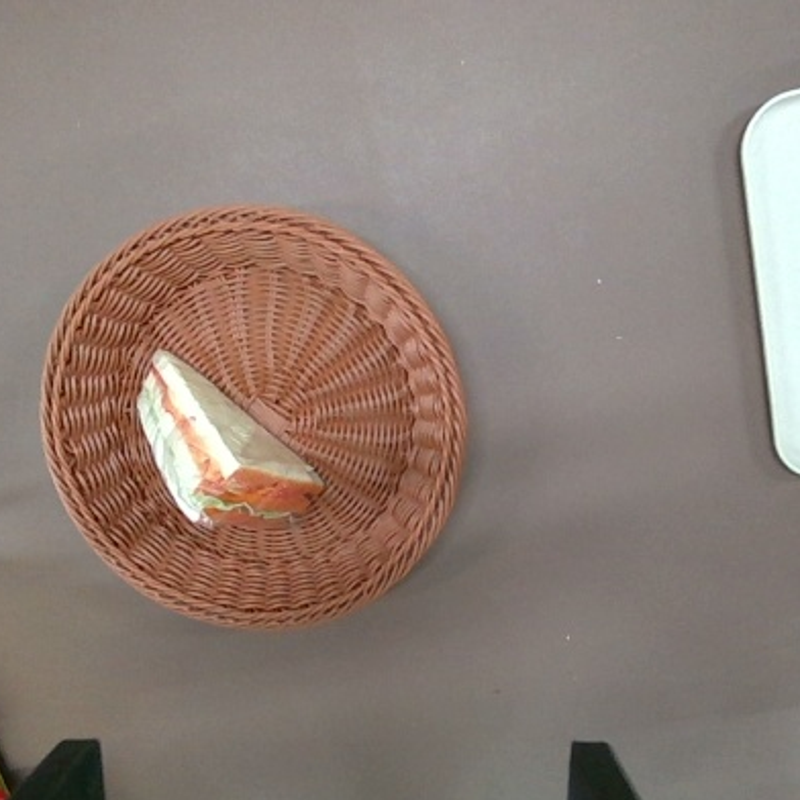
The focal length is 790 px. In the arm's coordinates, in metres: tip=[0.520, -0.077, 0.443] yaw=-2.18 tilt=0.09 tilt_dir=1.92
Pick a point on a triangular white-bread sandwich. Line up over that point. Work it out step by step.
Triangular white-bread sandwich: pixel (219, 447)
Going straight down, the gripper lands at: (411, 433)
Error right in the picture: about -0.114 m
Error up in the picture: about 0.007 m
Picture right, in the arm's axes = (cos(yaw), sin(yaw)) = (cos(-2.18), sin(-2.18)) = (-0.572, -0.820)
Picture up, in the arm's axes = (-sin(yaw), cos(yaw)) = (0.820, -0.572)
Move = error right * picture right + error up * picture up = -0.114 * (-0.572, -0.820) + 0.007 * (0.820, -0.572) = (0.071, 0.089) m
Goal = tip + move = (0.520, -0.077) + (0.071, 0.089) = (0.591, 0.012) m
Distance to move = sqrt(0.071^2 + 0.089^2) = 0.114 m
Lined up before the move (within 0.02 m)? 0.114 >= 0.02, so no
